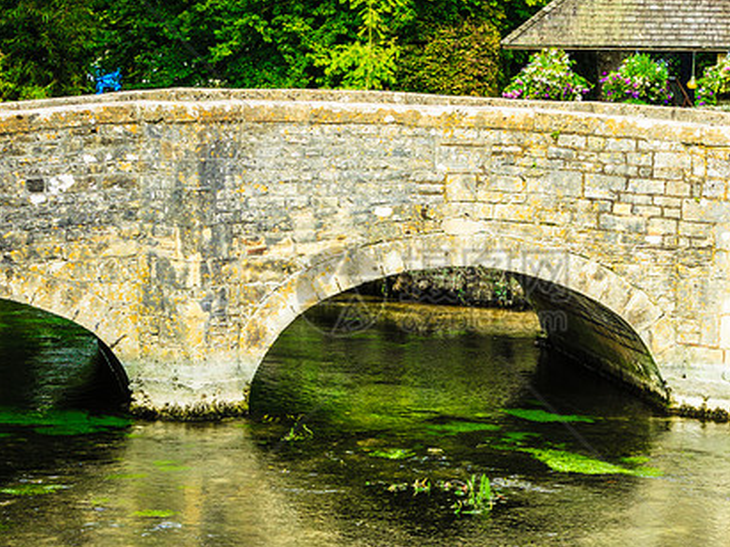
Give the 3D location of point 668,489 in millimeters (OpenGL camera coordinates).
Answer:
(2708, -1924, -13629)

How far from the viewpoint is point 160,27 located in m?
25.0

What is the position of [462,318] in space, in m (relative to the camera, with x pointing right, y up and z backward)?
(1.40, -0.65, -22.06)

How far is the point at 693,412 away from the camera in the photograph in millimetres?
15956

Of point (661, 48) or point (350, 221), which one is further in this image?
point (661, 48)

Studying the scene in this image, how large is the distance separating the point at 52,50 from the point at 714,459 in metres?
12.8

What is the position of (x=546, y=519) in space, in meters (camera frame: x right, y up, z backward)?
(1.52, -2.06, -12.84)

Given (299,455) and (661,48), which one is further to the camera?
(661,48)

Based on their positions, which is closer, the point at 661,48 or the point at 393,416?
the point at 393,416

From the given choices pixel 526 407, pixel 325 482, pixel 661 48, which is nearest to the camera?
pixel 325 482

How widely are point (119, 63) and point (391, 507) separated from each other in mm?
14678

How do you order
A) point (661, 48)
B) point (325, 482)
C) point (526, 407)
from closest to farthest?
point (325, 482)
point (526, 407)
point (661, 48)

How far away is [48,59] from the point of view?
2335 centimetres

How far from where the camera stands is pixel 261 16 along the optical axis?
23846mm

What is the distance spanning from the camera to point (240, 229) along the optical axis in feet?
50.6

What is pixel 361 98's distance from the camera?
59.8ft

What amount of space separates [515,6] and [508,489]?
43.6ft

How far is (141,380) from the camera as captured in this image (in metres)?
15.8

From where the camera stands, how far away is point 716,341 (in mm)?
15668

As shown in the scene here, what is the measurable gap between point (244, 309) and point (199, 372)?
2.59 feet

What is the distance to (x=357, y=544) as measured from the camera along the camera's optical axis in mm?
12232

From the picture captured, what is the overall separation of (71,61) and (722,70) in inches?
385

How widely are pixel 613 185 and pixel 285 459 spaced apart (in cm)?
435
